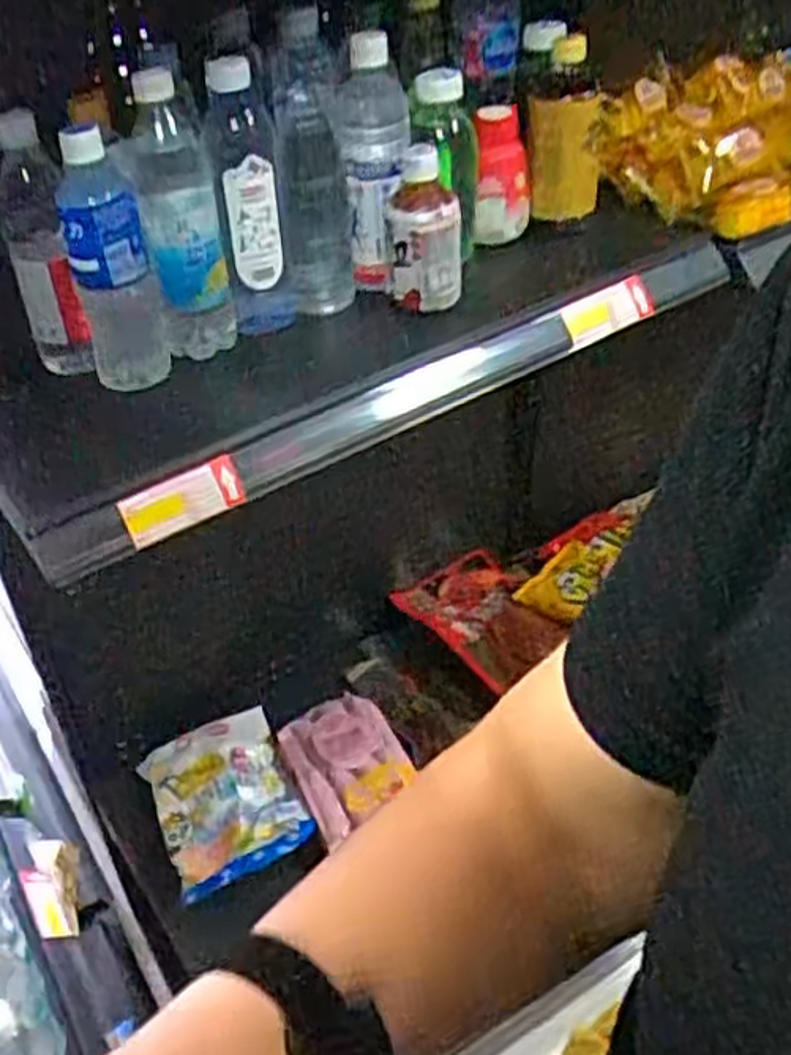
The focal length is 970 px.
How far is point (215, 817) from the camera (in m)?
1.157
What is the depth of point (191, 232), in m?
0.763
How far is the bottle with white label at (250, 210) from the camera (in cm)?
81.1
